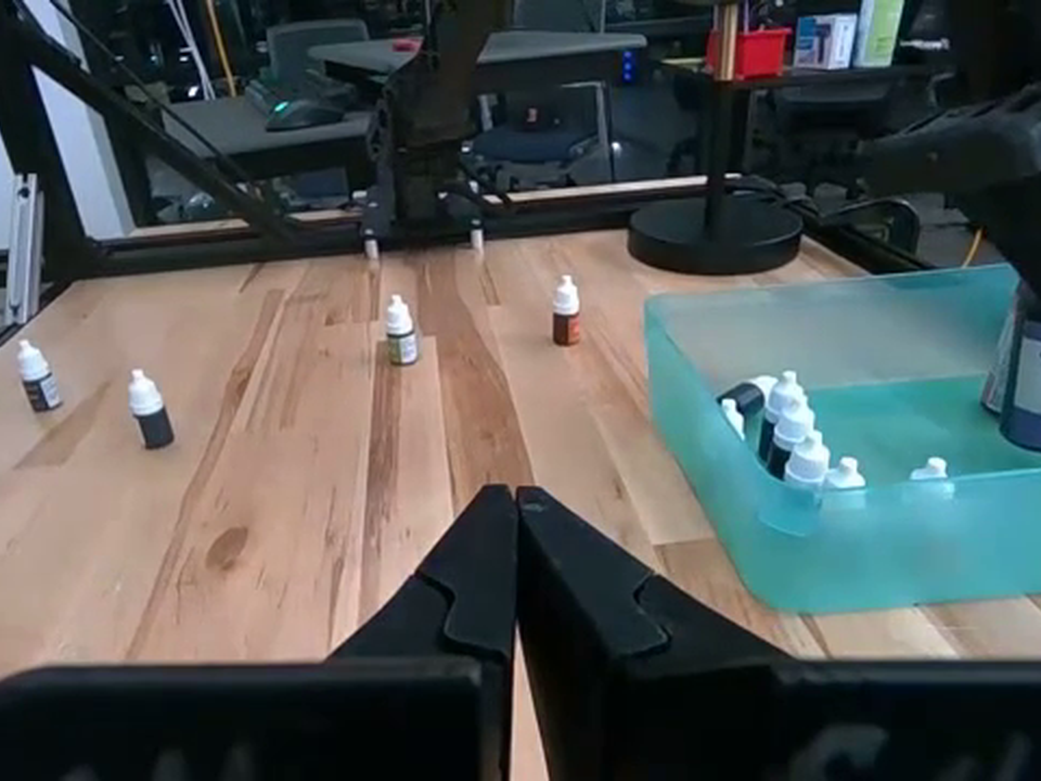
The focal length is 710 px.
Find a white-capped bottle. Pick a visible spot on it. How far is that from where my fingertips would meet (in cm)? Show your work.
Where the fingertips would meet: at (519, 513), depth ~ 10.9 cm
White-capped bottle: at (37, 378), depth ~ 46.9 cm
Ahead = object depth - fingertip depth = 46.9 - 10.9 = 36.0 cm
Right of the fingertips ~ -28.6 cm
Down from the fingertips ~ -2.8 cm
Distance = sqrt(ahead**2 + right**2 + down**2) = sqrt(36.0**2 + (-28.6)**2 + (-2.8)**2) = 46.1 cm
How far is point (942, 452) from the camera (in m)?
0.359
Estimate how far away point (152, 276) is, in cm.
72.9
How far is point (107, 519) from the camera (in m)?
0.368
